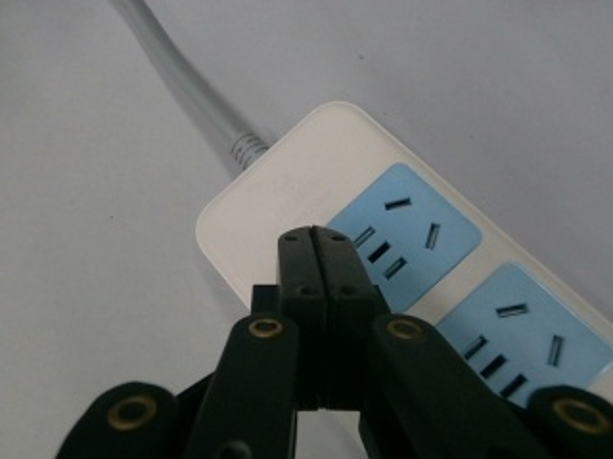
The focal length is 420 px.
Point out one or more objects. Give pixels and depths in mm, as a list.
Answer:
- power strip (313, 173): 134 mm

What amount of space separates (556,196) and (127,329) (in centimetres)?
16.5

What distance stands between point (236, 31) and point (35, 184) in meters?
0.119

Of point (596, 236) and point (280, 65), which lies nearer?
point (596, 236)

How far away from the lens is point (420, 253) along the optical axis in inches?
4.84

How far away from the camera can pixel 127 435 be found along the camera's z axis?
0.160 ft

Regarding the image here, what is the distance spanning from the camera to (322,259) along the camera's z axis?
0.277 feet

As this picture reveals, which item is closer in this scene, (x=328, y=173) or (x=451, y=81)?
(x=328, y=173)

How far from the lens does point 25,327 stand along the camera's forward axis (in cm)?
16.6

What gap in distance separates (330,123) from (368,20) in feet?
0.234

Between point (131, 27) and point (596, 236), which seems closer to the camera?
point (596, 236)

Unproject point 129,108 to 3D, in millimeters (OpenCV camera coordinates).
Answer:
(-83, -57, 188)

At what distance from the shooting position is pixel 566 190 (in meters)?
0.150

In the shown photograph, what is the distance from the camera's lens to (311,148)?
0.137 m

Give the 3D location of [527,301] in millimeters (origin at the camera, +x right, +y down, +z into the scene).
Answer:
(58, 19, 116)

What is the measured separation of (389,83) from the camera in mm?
171

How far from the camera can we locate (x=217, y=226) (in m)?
0.135

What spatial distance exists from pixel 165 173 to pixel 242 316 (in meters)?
0.071
